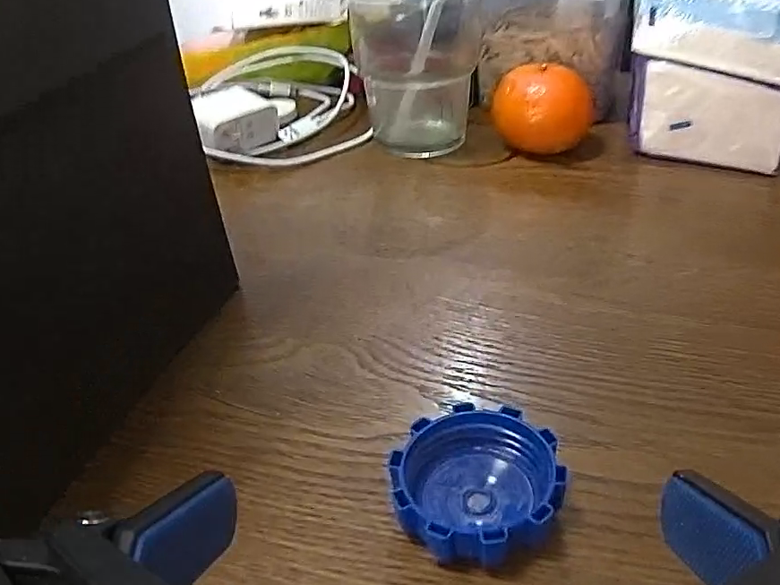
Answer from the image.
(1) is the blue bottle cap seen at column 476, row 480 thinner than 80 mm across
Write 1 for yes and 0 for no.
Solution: 1
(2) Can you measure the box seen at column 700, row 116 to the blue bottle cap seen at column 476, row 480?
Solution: 294 mm.
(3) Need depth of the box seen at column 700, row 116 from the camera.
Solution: 390 mm.
